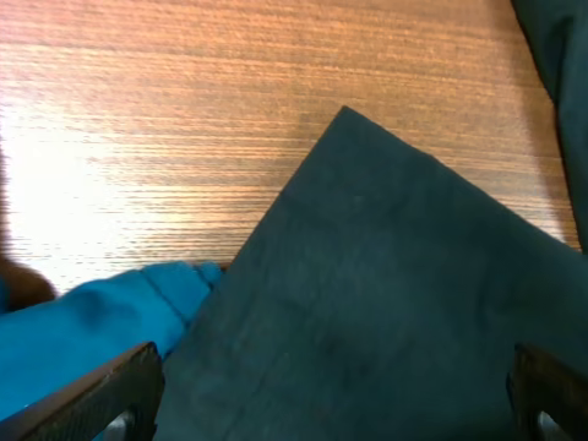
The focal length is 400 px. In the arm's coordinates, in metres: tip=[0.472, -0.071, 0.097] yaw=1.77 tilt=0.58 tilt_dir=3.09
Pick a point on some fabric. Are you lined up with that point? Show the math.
Fabric: pixel (21, 353)
Where the gripper would land: (302, 310)
Error right in the picture ≈ -0.104 m
Error up in the picture ≈ -0.010 m
Picture right, in the arm's axes = (cos(yaw), sin(yaw)) = (cos(1.77), sin(1.77)) = (-0.198, 0.980)
Picture up, in the arm's axes = (-sin(yaw), cos(yaw)) = (-0.980, -0.198)
Move = error right × picture right + error up × picture up = -0.104 × (-0.198, 0.980) + (-0.010) × (-0.980, -0.198) = (0.030, -0.100) m
New position = tip + move = (0.472, -0.071) + (0.030, -0.100) = (0.502, -0.171) m
Distance to move = √(0.030² + (-0.100)²) = 0.104 m
Lined up (within 0.02 m)? 0.104 ≥ 0.02, so no
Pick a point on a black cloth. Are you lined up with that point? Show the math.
Black cloth: pixel (393, 279)
Where the gripper would land: (302, 310)
Error right in the picture ≈ 0.047 m
Error up in the picture ≈ 0.015 m
Picture right, in the arm's axes = (cos(yaw), sin(yaw)) = (cos(1.77), sin(1.77)) = (-0.198, 0.980)
Picture up, in the arm's axes = (-sin(yaw), cos(yaw)) = (-0.980, -0.198)
Move = error right × picture right + error up × picture up = 0.047 × (-0.198, 0.980) + 0.015 × (-0.980, -0.198) = (-0.024, 0.043) m
New position = tip + move = (0.472, -0.071) + (-0.024, 0.043) = (0.448, -0.028) m
Distance to move = √((-0.024)² + 0.043²) = 0.049 m
Lined up (within 0.02 m)? 0.049 ≥ 0.02, so no
